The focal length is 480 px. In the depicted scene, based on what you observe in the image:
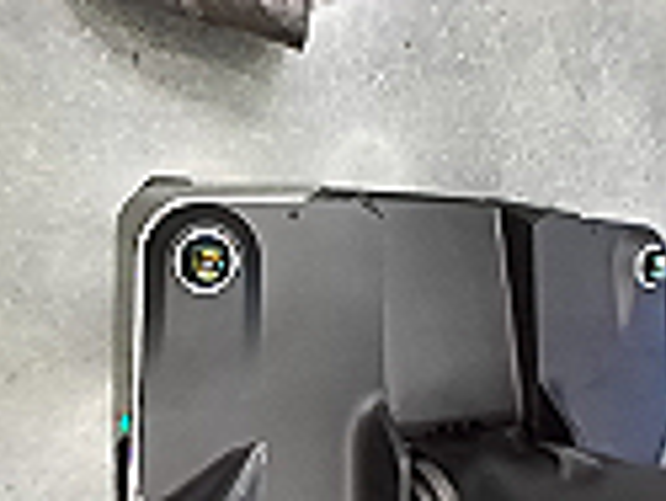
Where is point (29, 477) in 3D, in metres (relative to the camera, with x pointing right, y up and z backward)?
(-0.412, -0.307, -0.652)

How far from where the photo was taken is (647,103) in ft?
3.527

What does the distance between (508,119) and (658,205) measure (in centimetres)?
45.8

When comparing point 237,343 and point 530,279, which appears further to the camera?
point 530,279

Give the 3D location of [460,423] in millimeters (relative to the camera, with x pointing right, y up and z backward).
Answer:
(138, -187, -521)

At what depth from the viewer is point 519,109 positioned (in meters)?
0.940

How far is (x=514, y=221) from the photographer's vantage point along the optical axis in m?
0.577

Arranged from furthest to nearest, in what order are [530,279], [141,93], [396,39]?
[396,39] → [141,93] → [530,279]

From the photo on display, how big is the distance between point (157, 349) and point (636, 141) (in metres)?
1.103

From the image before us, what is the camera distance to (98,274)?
2.194 feet

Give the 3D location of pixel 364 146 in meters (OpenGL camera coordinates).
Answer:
(0.054, 0.176, -0.817)

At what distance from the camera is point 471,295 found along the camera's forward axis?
55.8 cm

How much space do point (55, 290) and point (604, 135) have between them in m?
1.067

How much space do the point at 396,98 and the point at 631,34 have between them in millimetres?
605

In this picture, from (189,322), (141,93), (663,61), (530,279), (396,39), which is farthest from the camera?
(663,61)

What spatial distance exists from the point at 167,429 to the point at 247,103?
511 millimetres

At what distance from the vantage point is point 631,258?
2.025ft

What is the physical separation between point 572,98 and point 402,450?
0.876 m

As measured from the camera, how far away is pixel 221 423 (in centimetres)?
39.7

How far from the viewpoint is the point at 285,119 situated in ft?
2.503

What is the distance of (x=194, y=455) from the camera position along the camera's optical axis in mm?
388

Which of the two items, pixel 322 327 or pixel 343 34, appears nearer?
pixel 322 327
